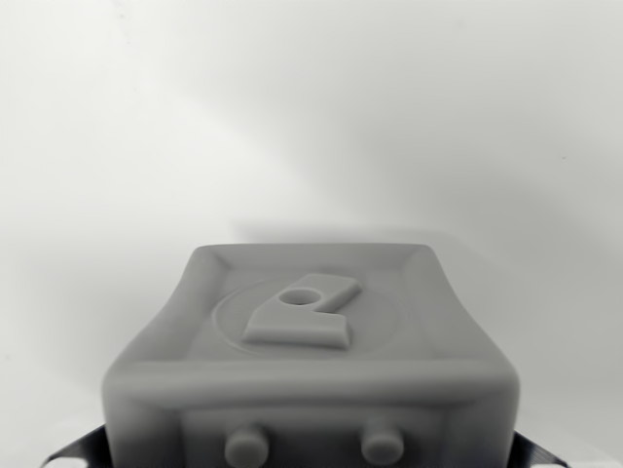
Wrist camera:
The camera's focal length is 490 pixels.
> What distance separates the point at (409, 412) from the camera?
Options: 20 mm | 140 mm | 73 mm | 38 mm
73 mm
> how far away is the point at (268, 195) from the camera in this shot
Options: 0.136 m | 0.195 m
0.136 m
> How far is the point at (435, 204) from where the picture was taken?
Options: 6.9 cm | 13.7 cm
13.7 cm
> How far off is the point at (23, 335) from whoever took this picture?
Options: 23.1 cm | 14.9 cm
14.9 cm
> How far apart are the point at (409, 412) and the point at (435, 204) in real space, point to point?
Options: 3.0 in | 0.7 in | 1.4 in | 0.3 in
3.0 in
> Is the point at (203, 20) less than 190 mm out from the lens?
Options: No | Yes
Yes
